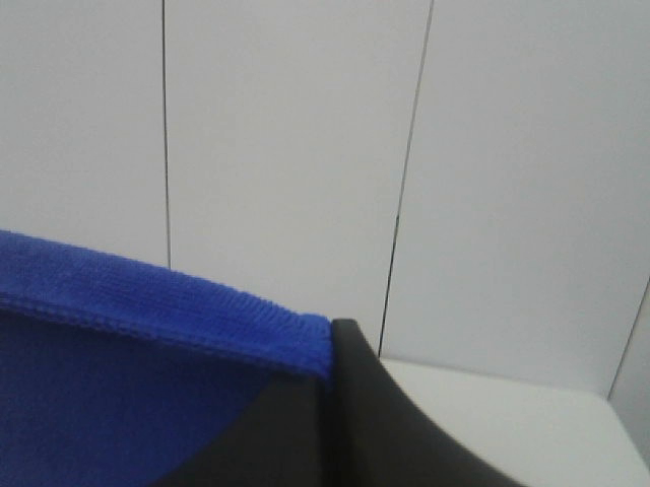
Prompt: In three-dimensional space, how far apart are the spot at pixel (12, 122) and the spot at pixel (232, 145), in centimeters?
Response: About 32.8 cm apart.

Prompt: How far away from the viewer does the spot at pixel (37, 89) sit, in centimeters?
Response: Around 72.7 cm.

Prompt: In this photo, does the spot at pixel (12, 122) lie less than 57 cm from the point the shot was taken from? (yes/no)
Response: no

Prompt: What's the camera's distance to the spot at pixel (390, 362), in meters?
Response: Roughly 0.887 m.

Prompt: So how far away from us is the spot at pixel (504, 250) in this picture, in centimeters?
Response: Roughly 74.8 cm.

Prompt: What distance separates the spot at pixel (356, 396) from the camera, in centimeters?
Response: The depth is 8.3 cm.

